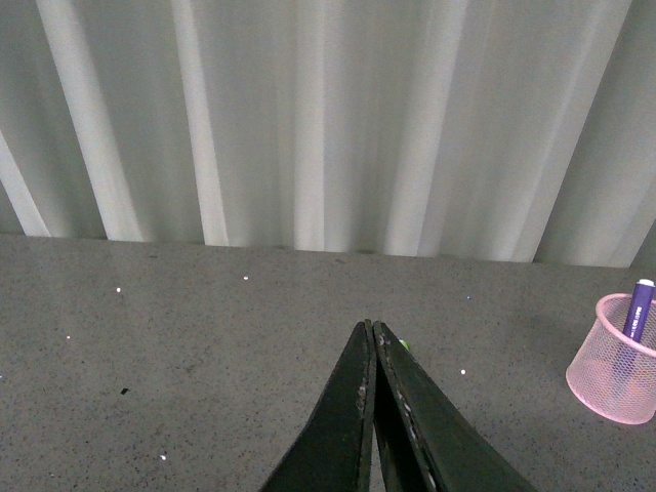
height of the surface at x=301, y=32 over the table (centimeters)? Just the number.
31
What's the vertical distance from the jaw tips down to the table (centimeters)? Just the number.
26
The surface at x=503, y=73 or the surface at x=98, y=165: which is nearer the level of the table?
surface at x=98, y=165
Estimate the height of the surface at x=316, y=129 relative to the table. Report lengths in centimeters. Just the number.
20
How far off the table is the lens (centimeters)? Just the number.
33
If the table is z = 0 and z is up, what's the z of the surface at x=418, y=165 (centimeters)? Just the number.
16
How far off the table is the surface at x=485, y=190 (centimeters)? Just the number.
11
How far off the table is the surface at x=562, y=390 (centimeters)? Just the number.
0
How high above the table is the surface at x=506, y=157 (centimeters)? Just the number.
17
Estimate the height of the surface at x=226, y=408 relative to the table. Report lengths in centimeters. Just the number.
0
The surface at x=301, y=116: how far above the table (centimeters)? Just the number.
21
